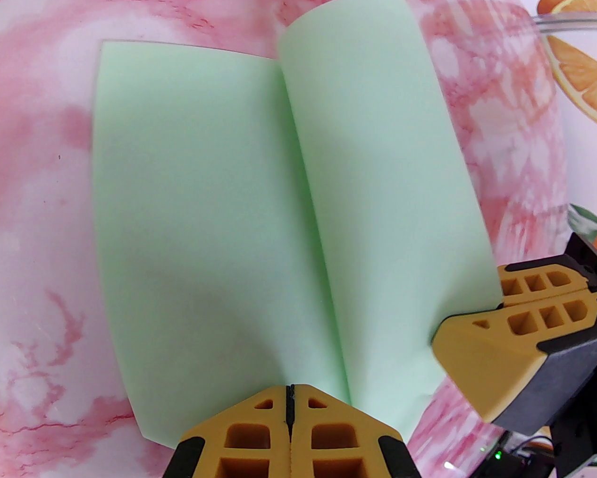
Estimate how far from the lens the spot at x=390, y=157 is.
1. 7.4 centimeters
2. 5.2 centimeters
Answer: 1
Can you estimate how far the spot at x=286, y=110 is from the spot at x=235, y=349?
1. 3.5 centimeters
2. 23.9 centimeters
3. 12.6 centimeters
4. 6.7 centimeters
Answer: 4
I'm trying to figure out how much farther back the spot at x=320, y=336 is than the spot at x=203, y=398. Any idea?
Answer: 2.0 centimeters
